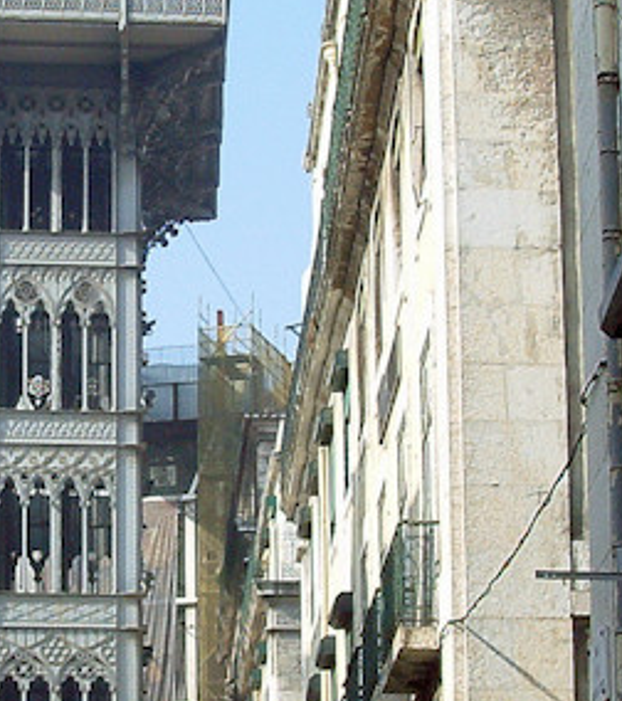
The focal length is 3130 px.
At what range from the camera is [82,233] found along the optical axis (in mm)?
66801

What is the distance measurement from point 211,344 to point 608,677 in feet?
205

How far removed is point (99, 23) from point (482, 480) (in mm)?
42315

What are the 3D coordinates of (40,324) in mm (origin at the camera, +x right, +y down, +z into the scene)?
(-5753, -554, 66485)

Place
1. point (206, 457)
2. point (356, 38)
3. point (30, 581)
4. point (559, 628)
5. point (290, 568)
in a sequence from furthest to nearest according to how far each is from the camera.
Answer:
point (206, 457), point (30, 581), point (290, 568), point (356, 38), point (559, 628)

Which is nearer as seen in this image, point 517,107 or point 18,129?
point 517,107

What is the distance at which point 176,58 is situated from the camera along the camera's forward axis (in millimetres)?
66631

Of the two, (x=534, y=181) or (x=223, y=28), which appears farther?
(x=223, y=28)

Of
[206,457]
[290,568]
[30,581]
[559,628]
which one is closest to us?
[559,628]

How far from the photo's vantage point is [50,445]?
6554cm

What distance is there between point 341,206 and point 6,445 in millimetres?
34011

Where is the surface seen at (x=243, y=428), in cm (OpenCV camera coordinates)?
(-157, 180, 7244)

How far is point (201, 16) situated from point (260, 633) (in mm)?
17031

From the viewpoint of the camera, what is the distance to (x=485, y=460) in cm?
2405

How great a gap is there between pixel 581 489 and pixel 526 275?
191 centimetres

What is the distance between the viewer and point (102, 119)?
221 ft

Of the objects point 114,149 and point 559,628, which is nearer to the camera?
point 559,628

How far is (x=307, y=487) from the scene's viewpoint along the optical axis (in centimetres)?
4292

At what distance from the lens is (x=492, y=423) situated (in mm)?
24008

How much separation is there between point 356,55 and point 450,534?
266 inches

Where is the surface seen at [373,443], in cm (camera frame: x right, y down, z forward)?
(64, 95, 3207)

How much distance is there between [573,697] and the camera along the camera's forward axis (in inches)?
935

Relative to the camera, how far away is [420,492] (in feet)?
86.6
